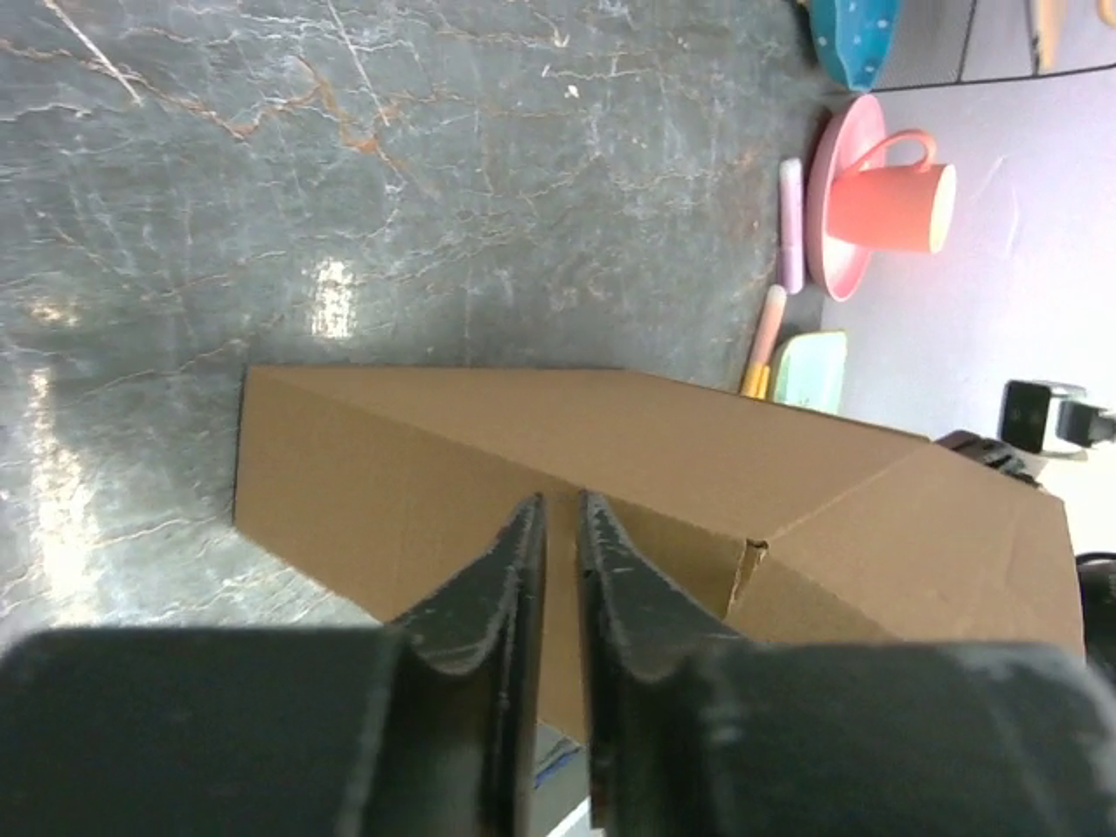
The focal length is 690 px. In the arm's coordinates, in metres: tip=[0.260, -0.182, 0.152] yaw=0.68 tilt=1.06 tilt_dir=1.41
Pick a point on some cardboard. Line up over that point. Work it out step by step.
Cardboard: pixel (815, 527)
Going straight down, the gripper lands at: (560, 506)
Error right in the image ≈ 0.027 m
Error up in the image ≈ -0.003 m
Image right, in the arm's axes = (cos(yaw), sin(yaw)) = (cos(0.68), sin(0.68)) = (0.778, 0.629)
Image up, in the arm's axes = (-sin(yaw), cos(yaw)) = (-0.629, 0.778)
Move = error right · image right + error up · image up = 0.027 · (0.778, 0.629) + (-0.003) · (-0.629, 0.778) = (0.023, 0.015) m
Target = tip + move = (0.260, -0.182) + (0.023, 0.015) = (0.283, -0.167) m
Distance to move = √(0.023² + 0.015²) = 0.027 m
Lined up to begin with (within 0.02 m)? 0.027 ≥ 0.02, so no
